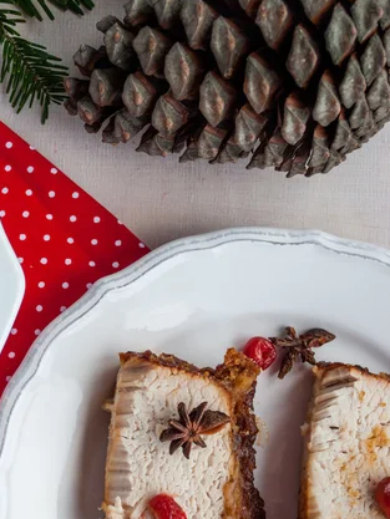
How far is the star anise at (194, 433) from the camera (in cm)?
45.2
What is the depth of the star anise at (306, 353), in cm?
47.8
